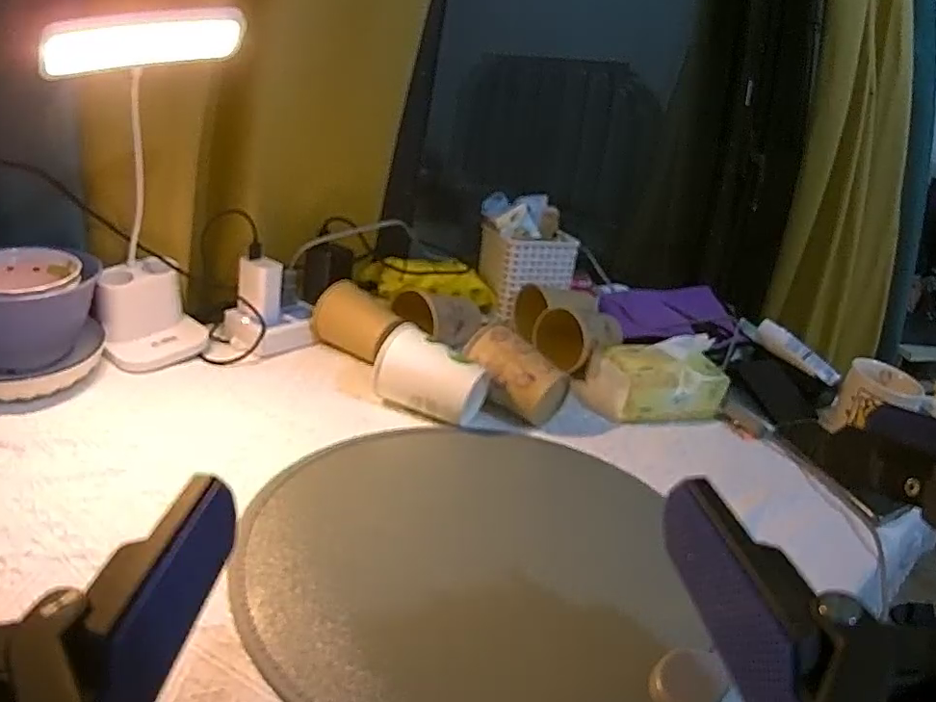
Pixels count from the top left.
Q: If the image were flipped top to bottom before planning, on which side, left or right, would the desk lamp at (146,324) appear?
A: left
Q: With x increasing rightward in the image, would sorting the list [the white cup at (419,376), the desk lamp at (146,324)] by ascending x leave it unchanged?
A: no
